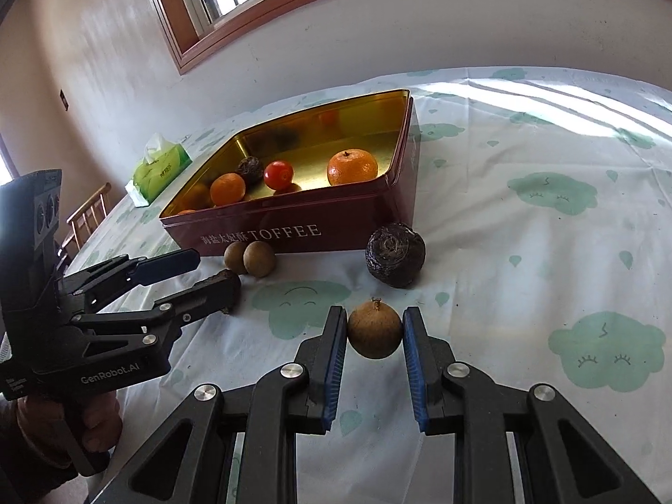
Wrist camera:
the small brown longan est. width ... 2 cm
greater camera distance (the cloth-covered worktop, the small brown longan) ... the cloth-covered worktop
